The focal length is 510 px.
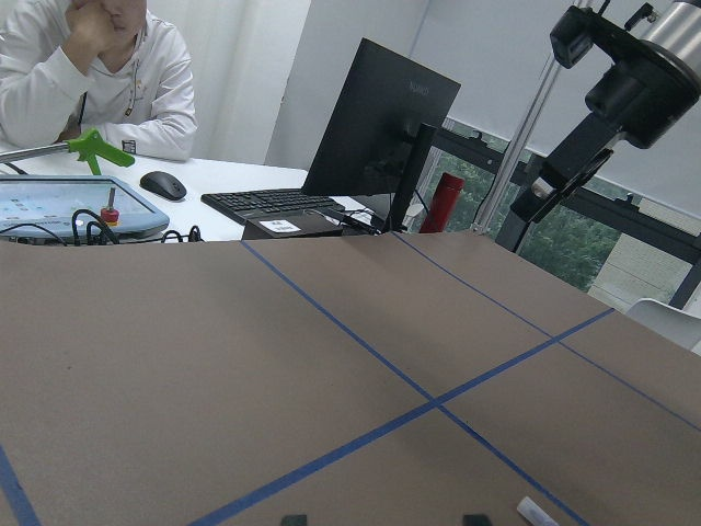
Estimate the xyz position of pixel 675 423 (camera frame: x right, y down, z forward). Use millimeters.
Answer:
(481, 235, 750)

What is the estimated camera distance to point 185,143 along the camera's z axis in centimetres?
139.1

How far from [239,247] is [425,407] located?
1.244 ft

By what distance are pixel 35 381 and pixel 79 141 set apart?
28.74 inches

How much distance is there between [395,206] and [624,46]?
2.658ft

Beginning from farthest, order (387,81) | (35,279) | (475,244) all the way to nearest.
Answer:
(475,244) → (387,81) → (35,279)

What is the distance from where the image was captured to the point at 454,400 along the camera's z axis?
0.599 metres

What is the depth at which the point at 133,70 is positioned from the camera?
1330 millimetres

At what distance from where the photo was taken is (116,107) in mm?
1353

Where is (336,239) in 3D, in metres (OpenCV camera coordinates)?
(-0.026, -0.048, 0.959)

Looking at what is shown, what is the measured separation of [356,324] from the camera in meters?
0.683

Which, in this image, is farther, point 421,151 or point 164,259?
point 421,151

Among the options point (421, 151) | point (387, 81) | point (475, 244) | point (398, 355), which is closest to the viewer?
point (398, 355)

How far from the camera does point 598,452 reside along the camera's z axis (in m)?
0.605

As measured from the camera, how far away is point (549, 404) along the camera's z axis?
26.29 inches

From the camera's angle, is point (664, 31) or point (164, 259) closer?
point (664, 31)

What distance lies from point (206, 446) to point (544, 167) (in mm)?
371

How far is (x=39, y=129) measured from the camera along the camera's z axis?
1090 mm

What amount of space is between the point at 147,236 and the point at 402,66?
0.614 meters

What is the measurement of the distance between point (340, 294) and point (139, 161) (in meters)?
0.814

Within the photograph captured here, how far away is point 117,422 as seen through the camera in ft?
1.315

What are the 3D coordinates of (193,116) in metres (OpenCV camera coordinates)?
(-0.439, -0.415, 1.422)
